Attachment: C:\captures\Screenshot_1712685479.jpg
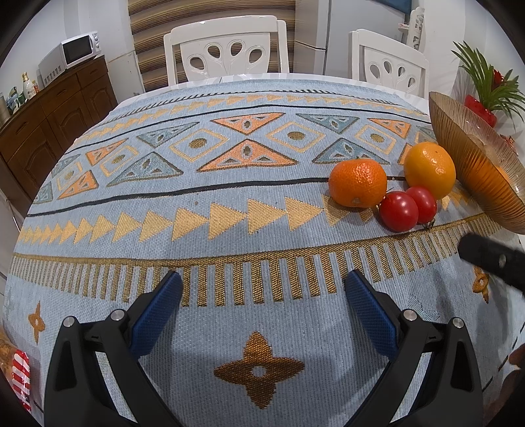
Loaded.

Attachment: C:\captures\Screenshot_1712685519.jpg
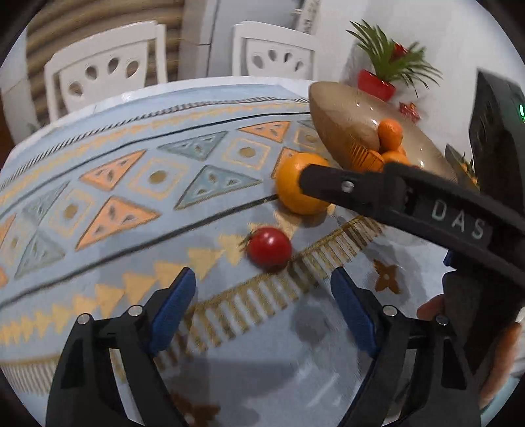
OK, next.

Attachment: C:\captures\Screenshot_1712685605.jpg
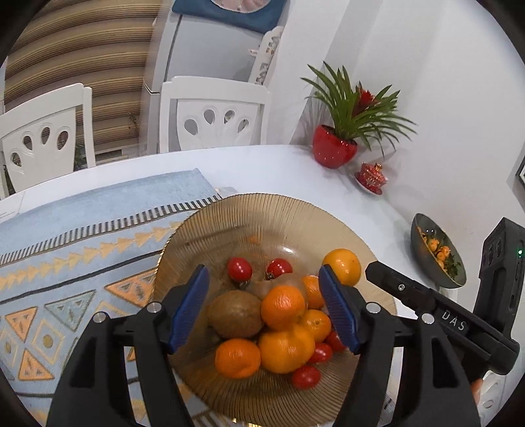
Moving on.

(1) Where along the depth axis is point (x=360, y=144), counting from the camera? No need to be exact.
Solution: 66 cm
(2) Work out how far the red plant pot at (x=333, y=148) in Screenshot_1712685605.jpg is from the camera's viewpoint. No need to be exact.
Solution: 57 cm
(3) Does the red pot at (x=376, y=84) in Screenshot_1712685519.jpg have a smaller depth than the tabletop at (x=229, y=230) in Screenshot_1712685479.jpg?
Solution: no
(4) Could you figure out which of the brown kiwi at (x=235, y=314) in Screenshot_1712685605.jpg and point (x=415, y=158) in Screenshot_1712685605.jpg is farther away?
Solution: point (x=415, y=158) in Screenshot_1712685605.jpg
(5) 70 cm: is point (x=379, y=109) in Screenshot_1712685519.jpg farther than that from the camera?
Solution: no
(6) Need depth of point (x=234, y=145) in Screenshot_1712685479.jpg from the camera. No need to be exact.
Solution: 19 cm
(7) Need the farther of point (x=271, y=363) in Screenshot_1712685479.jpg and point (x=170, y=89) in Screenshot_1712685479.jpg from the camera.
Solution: point (x=170, y=89) in Screenshot_1712685479.jpg
